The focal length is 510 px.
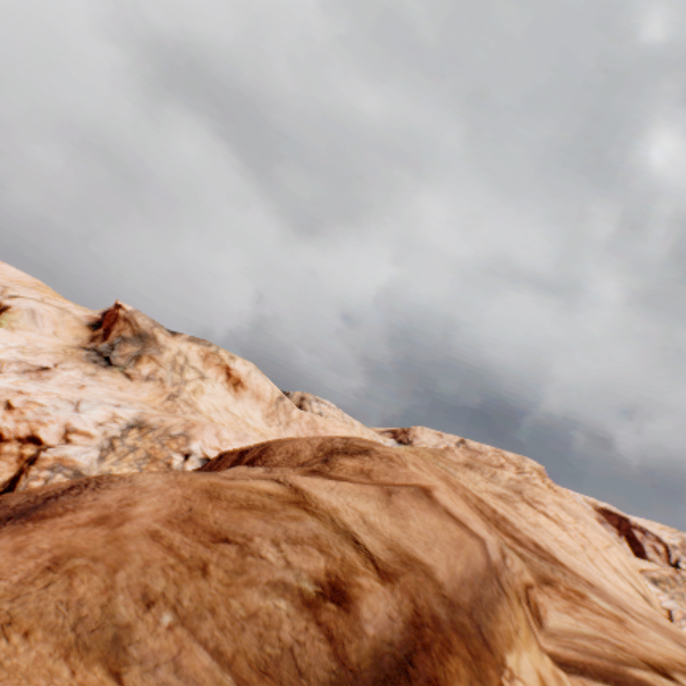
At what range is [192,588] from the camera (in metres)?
3.27

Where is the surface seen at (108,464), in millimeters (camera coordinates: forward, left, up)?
(21766, 10684, -5592)

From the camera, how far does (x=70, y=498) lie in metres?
4.22

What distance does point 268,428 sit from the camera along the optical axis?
126 ft

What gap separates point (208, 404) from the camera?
3357 centimetres

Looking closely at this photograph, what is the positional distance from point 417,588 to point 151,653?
222cm

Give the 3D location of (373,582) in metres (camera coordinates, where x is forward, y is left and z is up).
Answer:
(3.86, -0.20, -1.81)

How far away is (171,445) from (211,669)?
2177 centimetres

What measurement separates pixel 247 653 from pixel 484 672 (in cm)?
192

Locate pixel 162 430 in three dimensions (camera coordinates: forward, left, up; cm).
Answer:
(2398, 897, -436)

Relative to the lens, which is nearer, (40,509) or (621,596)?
(40,509)

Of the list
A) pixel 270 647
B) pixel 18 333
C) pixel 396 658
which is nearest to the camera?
pixel 270 647

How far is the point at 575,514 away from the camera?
39.5 feet

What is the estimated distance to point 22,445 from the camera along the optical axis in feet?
68.5

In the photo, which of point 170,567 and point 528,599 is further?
point 528,599

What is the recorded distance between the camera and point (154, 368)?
1307 inches

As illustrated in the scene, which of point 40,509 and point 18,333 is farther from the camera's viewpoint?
point 18,333

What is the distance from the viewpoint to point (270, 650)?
3.18 metres

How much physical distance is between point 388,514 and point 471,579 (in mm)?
910

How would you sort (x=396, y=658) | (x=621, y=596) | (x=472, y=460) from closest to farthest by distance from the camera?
1. (x=396, y=658)
2. (x=621, y=596)
3. (x=472, y=460)

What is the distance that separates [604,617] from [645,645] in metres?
0.47

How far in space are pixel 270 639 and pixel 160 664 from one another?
835mm

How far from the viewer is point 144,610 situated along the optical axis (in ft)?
9.43
